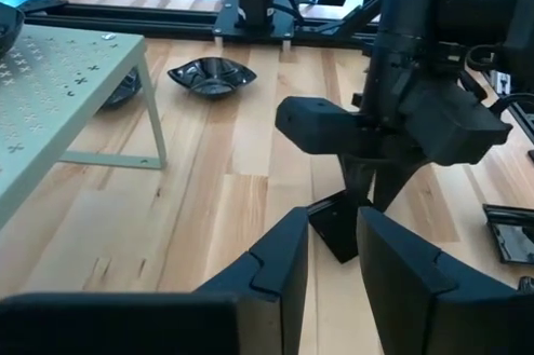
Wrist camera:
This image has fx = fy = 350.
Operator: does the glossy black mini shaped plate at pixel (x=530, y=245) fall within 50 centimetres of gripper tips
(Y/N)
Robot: Y
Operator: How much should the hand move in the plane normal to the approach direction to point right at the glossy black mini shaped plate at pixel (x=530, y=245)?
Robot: right 19.1 centimetres, then down 11.7 centimetres
